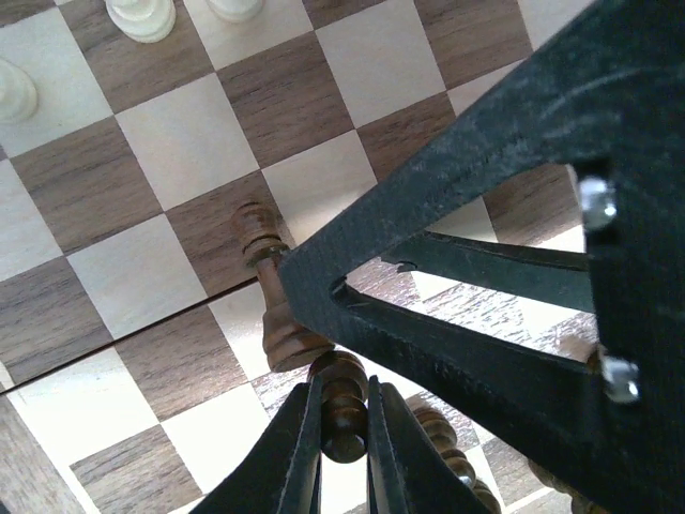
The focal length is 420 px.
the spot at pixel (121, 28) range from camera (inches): 4.3
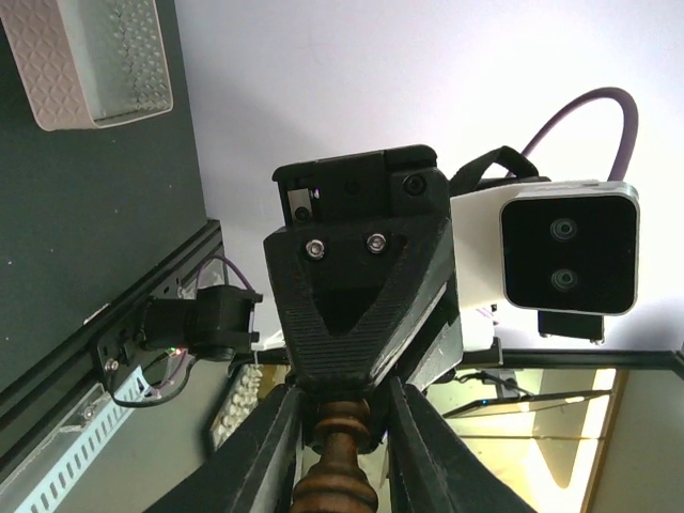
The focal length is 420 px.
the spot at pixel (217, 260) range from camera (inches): 31.2
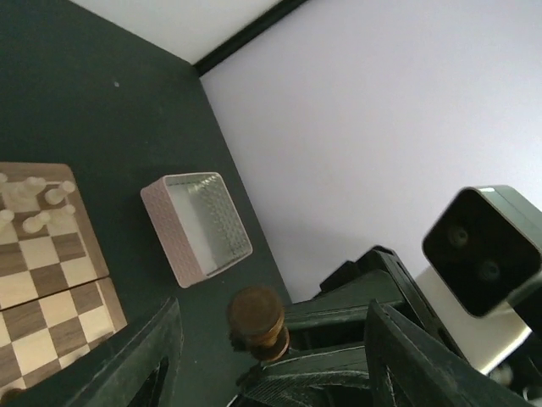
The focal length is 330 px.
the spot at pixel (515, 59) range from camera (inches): 25.7
